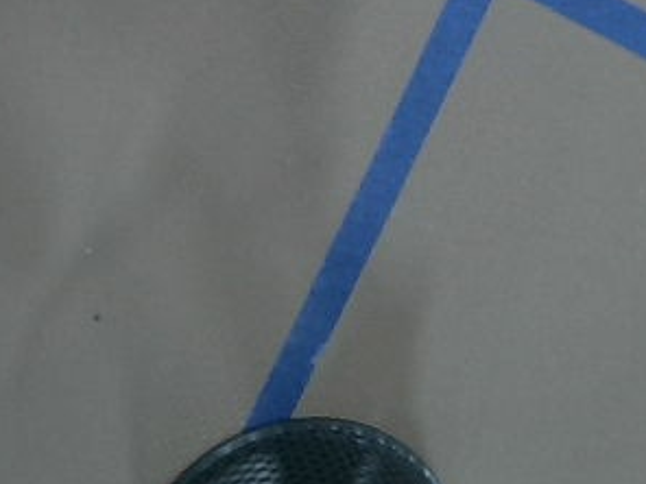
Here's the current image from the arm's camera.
<question>Estimate the distance between the camera and the surface at (527, 251).</question>
<answer>about 25.3 cm</answer>
<question>how far between the surface at (527, 251) and the surface at (230, 127)</question>
<answer>about 8.2 cm</answer>
<question>what is distance of the surface at (378, 371) to the camera</question>
<answer>about 25.2 cm</answer>
